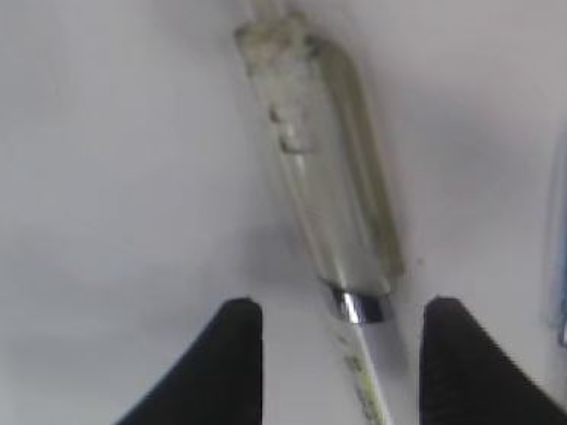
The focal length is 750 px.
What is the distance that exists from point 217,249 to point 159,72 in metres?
0.032

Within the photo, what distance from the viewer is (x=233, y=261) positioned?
131mm

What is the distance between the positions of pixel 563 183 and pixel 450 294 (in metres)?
0.028

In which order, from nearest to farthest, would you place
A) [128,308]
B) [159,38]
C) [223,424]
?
1. [223,424]
2. [159,38]
3. [128,308]

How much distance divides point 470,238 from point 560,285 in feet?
0.064

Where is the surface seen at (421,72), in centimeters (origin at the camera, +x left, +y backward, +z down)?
(-2.2, -11.7, -2.2)

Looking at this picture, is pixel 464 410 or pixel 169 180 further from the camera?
pixel 169 180

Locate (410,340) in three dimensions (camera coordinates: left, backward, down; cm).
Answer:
(-2.3, -13.7, 2.3)

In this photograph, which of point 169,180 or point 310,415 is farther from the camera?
point 310,415

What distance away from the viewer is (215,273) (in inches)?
5.18

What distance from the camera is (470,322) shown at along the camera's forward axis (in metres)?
0.108

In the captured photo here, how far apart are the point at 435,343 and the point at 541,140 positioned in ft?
0.138

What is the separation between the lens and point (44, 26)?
0.112 meters

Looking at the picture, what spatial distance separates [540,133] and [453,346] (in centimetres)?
4.3

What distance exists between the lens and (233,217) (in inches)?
5.01

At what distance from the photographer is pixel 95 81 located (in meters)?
0.116

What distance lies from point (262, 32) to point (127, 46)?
21 millimetres

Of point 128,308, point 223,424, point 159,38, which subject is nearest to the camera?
point 223,424

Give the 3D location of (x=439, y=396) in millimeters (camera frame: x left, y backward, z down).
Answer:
(-21, -104, 25)

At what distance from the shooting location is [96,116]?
11.8 centimetres

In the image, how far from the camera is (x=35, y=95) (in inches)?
4.59

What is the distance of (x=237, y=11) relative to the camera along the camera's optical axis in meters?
0.112
